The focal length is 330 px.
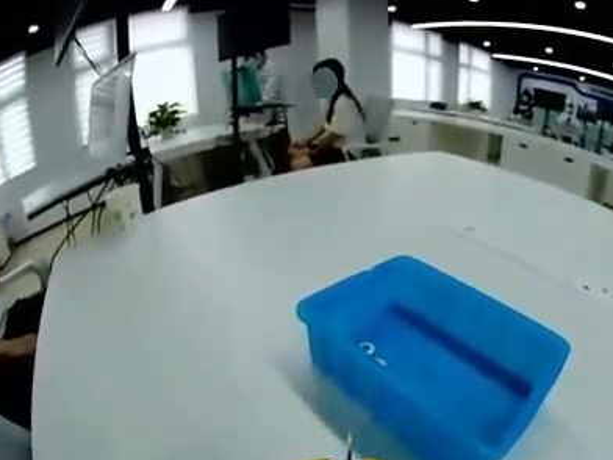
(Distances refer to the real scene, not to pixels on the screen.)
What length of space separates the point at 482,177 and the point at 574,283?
513 millimetres

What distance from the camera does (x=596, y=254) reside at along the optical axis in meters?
0.386

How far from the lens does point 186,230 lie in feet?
1.713

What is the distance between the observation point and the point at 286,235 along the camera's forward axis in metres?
0.464

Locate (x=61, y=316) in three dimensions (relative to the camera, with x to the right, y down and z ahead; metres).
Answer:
(-0.315, 0.087, 0.327)

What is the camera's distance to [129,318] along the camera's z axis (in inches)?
12.28

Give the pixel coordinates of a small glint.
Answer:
[369, 351]

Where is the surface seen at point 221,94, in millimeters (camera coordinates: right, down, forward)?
(-1176, -1893, 4183)

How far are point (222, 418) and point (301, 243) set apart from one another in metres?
0.271

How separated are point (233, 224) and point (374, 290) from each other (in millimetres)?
313

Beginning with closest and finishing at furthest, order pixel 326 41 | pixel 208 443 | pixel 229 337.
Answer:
pixel 208 443 < pixel 229 337 < pixel 326 41

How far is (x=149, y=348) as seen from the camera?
0.268m

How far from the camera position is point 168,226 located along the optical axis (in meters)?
0.555

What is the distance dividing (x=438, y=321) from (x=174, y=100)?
14.636ft

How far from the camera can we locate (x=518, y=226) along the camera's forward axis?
18.74 inches

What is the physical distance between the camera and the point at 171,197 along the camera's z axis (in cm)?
218.8

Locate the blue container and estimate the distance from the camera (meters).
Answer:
(440, 354), 0.232 meters

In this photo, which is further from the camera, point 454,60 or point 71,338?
point 454,60

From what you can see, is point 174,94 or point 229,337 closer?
point 229,337
